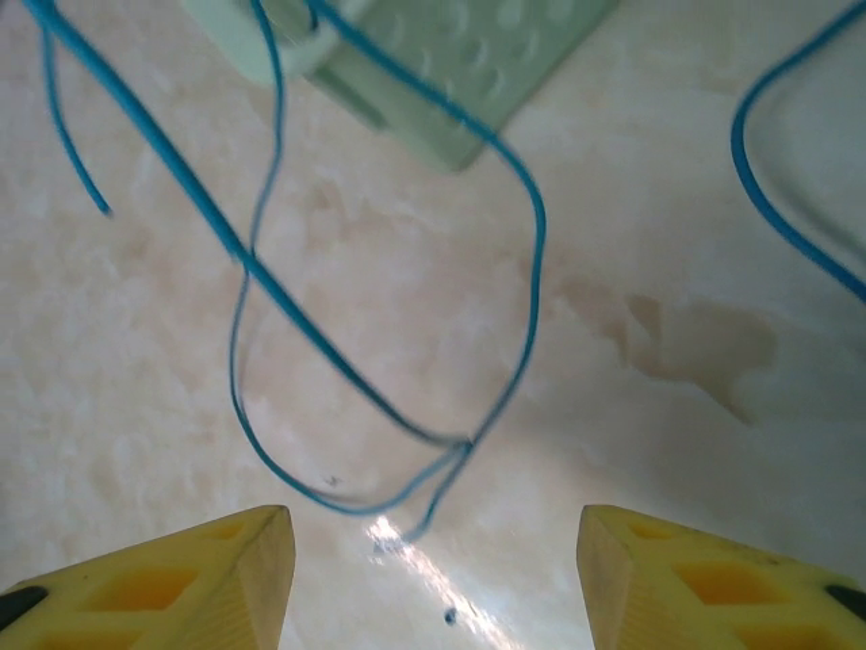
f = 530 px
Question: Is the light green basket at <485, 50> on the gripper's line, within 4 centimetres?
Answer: no

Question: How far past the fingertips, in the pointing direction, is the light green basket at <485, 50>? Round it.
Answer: 10 centimetres

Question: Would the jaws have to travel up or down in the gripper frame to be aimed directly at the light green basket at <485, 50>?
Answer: up

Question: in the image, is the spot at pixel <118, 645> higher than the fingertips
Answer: no

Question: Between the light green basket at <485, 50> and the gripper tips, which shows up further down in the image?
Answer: the gripper tips

